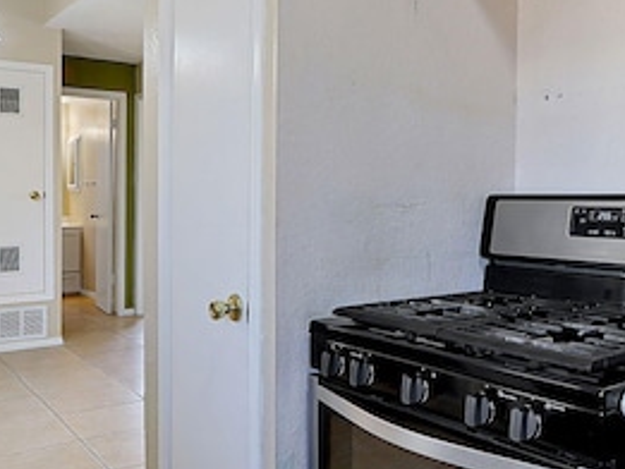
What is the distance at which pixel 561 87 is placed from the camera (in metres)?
1.92

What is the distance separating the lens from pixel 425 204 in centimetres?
186

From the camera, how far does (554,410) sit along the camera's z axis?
1119mm

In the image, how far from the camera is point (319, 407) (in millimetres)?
1672

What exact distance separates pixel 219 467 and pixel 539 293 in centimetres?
92

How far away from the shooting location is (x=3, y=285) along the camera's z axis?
5.73m

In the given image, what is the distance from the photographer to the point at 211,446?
1.96 metres

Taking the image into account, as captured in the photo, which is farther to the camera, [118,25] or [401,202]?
[118,25]

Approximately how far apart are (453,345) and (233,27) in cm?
96

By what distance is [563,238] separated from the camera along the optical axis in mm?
1777

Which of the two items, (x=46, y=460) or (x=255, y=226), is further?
(x=46, y=460)

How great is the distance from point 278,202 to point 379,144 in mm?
313

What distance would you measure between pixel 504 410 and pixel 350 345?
43 centimetres

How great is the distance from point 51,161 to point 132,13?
1.41 m

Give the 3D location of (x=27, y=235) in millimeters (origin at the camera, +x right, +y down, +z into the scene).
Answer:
(-2092, -15, 5777)

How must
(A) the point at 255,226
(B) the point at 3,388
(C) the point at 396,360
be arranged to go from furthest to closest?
(B) the point at 3,388 → (A) the point at 255,226 → (C) the point at 396,360

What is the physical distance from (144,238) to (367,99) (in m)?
0.97

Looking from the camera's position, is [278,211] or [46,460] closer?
[278,211]

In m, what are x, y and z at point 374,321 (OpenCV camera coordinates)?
(0.14, 0.18, 1.57)

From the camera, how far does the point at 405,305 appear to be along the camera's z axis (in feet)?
5.70

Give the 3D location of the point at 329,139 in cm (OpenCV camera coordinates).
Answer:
(5, -22, 169)

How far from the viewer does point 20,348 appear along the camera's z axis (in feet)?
19.0

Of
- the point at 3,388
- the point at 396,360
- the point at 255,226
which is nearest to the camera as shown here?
the point at 396,360
